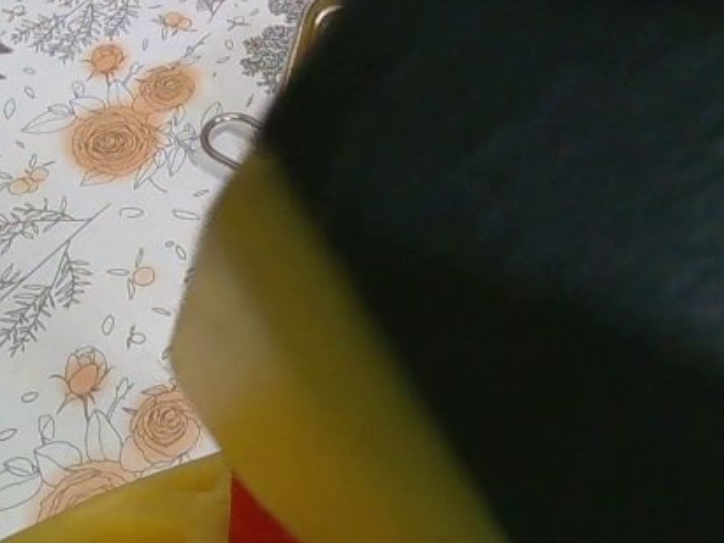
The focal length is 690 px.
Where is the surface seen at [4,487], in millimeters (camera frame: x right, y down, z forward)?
(-128, 78, 241)

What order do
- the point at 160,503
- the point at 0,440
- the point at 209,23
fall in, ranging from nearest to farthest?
the point at 160,503, the point at 0,440, the point at 209,23

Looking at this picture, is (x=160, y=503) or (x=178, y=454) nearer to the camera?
(x=160, y=503)

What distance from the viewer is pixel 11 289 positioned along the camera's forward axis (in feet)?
0.910

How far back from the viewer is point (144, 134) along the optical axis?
0.324m

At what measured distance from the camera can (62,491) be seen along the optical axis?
24.2 cm

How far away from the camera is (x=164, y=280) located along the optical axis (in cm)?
28.7

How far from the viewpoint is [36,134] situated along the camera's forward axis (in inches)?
12.47

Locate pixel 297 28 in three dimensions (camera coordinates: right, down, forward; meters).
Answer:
(-0.035, -0.133, 0.367)

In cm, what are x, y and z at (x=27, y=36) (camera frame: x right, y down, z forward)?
(-18.0, -12.7, 34.8)

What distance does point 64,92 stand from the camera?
33.2 centimetres

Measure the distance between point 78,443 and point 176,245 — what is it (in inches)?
3.59

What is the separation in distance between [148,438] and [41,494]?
0.135 feet

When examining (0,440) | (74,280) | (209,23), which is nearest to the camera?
(0,440)

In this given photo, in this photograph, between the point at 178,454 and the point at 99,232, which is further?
the point at 99,232

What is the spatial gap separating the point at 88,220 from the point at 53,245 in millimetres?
19

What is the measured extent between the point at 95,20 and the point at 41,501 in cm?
25.2

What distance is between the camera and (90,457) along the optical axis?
24.9 centimetres

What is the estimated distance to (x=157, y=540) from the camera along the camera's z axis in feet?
0.231

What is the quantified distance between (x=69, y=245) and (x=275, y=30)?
6.52 inches

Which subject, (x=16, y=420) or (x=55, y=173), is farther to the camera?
(x=55, y=173)

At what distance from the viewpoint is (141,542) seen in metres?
0.068

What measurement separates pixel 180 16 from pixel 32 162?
0.121 m
